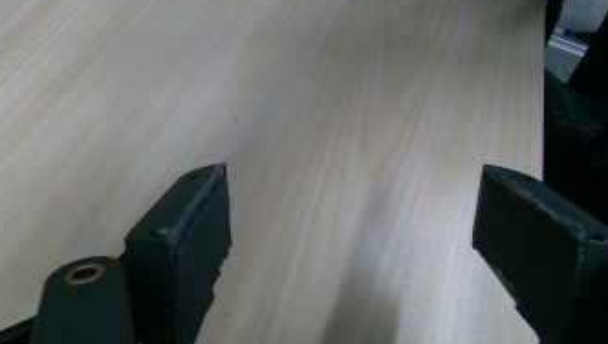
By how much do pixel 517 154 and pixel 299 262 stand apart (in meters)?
0.104

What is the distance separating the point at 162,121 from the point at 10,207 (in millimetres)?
55

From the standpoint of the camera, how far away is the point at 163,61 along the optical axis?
0.538 ft

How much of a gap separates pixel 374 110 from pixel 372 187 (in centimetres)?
3.7

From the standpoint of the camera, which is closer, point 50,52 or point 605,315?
point 605,315

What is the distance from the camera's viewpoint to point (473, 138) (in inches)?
6.51

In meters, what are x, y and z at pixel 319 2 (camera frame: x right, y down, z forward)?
(0.008, -0.084, 0.194)

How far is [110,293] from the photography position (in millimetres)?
62

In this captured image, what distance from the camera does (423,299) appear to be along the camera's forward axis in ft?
0.426

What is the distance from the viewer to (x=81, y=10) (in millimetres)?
172

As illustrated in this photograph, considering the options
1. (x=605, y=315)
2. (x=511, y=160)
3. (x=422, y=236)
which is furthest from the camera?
(x=511, y=160)

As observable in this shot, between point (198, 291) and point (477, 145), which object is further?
point (477, 145)

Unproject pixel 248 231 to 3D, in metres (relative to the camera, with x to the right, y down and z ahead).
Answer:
(-0.018, 0.020, 0.134)

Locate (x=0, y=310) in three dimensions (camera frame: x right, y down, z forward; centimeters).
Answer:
(-8.5, 3.9, 11.4)

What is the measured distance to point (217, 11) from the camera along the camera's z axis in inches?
7.15

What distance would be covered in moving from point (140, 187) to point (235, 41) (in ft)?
0.255

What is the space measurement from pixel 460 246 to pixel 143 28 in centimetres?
15.6

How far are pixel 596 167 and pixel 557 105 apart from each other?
5.2 centimetres

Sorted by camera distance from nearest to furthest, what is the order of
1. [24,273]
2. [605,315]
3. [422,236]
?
1. [605,315]
2. [24,273]
3. [422,236]

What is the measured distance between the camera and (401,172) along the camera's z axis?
152mm

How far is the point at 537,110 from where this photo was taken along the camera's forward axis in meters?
0.178

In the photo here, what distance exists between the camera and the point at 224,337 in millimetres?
117
